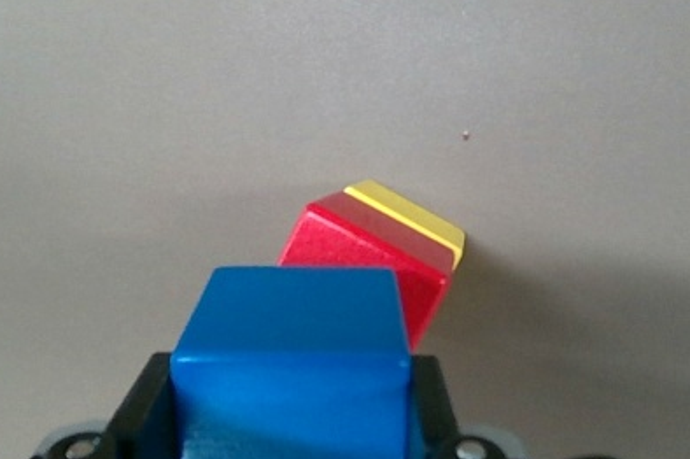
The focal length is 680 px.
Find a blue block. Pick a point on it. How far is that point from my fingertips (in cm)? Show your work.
Where the fingertips would meet: pixel (299, 393), depth: about 16.4 cm
Blue block: pixel (291, 356), depth: about 13.3 cm
Ahead = object depth - fingertip depth = 13.3 - 16.4 = -3.1 cm
Right of the fingertips: about 0.0 cm
Down from the fingertips: about -1.8 cm
Straight-line distance = sqrt(ahead^2 + right^2 + down^2) = sqrt((-3.1)^2 + 0.0^2 + (-1.8)^2) = 3.6 cm
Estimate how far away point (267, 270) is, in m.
0.172
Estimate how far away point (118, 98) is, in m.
0.324
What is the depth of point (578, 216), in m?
0.283
